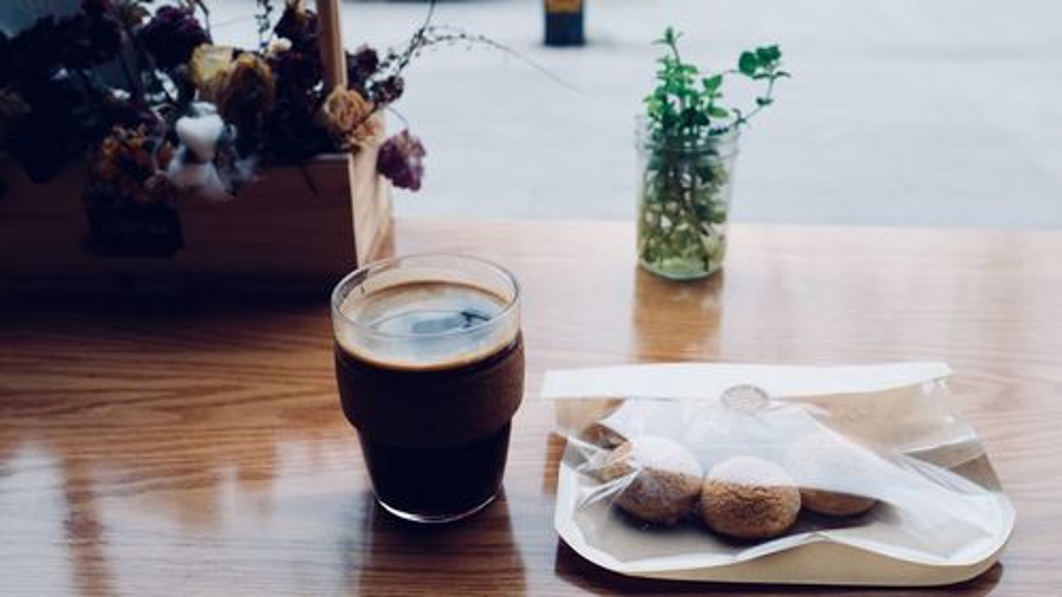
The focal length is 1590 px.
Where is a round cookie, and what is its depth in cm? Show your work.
Pixel: (655, 479)
Endpoints: (610, 455), (695, 500)
Size in pixels = √((695 - 610)² + (500 - 455)²) = 96 px
Physical size ≈ 4.4 cm
Depth = focal length · physical size / size in pixels = 1590 · 4.4 / 96 = 72.9 cm
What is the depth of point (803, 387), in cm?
80.8
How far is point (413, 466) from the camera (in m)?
0.730
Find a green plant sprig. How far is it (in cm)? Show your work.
Pixel: (704, 92)
Endpoints: (648, 111), (784, 71)
Size in pixels = √((784 - 648)² + (111 - 71)²) = 142 px
Physical size ≈ 8.2 cm
Depth = focal length · physical size / size in pixels = 1590 · 8.2 / 142 = 91.8 cm
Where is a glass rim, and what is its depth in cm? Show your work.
Pixel: (423, 336)
Endpoints: (332, 300), (521, 292)
Size in pixels = √((521 - 332)² + (300 - 292)²) = 189 px
Physical size ≈ 8.7 cm
Depth = focal length · physical size / size in pixels = 1590 · 8.7 / 189 = 73.2 cm
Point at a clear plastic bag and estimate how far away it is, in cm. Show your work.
Pixel: (782, 481)
Endpoints: (561, 468), (1007, 502)
Size in pixels = √((1007 - 561)² + (502 - 468)²) = 447 px
Physical size ≈ 20.7 cm
Depth = focal length · physical size / size in pixels = 1590 · 20.7 / 447 = 73.6 cm
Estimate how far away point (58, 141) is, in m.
0.922
